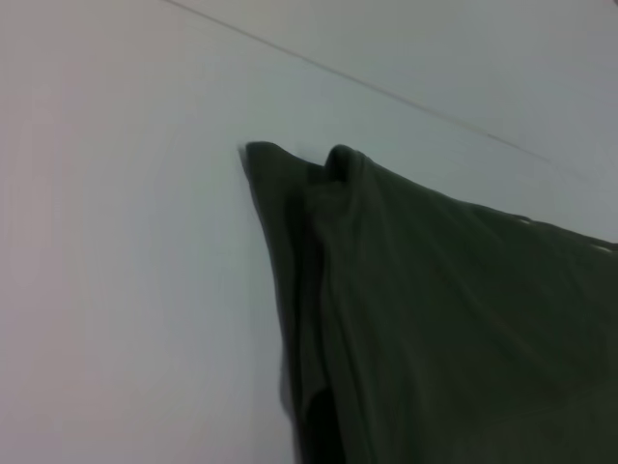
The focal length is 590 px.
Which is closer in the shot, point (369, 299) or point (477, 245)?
point (369, 299)

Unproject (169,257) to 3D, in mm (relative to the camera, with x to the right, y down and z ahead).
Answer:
(-55, 9, 244)

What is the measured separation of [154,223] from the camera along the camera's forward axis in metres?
0.25

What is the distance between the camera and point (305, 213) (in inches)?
11.77

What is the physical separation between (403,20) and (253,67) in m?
0.21

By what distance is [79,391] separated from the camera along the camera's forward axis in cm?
19.5

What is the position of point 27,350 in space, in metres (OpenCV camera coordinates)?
(-0.089, 0.037, 0.193)

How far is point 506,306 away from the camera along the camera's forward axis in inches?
14.17

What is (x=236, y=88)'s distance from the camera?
1.084 feet

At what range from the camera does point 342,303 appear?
0.28 metres

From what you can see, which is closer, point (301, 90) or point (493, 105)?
point (301, 90)

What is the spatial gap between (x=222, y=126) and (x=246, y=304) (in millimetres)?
104

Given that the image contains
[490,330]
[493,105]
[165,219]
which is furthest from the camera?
[493,105]

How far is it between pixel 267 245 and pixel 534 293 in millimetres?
200

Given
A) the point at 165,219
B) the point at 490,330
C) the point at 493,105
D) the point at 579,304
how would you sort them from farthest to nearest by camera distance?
the point at 493,105 > the point at 579,304 > the point at 490,330 > the point at 165,219

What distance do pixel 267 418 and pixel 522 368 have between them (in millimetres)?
170

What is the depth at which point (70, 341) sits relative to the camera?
0.665 feet

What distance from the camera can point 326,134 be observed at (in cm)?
35.4

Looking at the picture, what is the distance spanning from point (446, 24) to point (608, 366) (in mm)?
341

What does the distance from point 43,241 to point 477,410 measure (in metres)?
0.21

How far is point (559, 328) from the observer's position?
1.241ft

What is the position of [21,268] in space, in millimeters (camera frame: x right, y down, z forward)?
(-98, 11, 207)

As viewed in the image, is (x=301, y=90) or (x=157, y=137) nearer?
(x=157, y=137)
